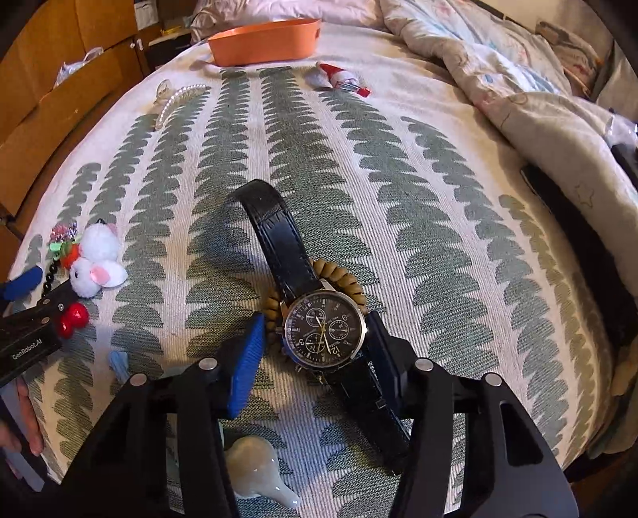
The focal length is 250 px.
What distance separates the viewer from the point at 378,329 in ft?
0.315

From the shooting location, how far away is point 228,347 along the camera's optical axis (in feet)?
0.284

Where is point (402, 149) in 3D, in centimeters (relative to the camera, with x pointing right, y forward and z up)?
(7.0, 17.8, 8.5)

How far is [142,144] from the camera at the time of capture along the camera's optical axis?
0.210 m

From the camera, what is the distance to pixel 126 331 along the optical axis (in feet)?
0.383

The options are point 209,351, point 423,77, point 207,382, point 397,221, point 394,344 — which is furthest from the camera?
point 423,77

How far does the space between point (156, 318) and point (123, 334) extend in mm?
30

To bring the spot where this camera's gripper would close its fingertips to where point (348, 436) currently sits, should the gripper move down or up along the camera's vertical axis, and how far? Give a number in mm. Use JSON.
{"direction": "down", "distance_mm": 51}

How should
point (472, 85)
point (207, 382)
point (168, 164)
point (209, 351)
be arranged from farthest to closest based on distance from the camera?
point (472, 85) > point (168, 164) > point (209, 351) > point (207, 382)

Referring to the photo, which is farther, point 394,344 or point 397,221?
point 397,221

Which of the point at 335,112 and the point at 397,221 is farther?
the point at 335,112

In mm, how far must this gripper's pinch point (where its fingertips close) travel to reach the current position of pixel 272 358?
30

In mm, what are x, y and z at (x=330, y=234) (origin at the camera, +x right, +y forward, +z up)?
(9, 136, 11)

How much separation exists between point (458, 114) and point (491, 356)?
0.970 ft

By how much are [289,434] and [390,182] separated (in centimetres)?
16.0

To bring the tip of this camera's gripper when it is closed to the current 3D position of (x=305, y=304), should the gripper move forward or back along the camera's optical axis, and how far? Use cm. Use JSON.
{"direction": "back", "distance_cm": 2.1}

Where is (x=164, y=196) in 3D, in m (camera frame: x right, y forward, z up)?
(-0.123, 0.170, 0.048)

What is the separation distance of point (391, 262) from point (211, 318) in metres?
0.104

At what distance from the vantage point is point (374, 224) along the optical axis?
0.139 m

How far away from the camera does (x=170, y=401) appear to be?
0.061 meters

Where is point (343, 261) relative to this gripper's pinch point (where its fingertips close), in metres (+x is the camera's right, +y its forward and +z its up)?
(0.014, 0.001, 0.033)

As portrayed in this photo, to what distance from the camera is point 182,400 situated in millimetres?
57

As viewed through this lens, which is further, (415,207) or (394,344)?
(415,207)

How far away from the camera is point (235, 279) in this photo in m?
0.132

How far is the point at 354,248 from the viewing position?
0.133 meters

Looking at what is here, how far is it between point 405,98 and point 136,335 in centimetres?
36.4

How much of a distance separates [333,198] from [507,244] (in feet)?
0.434
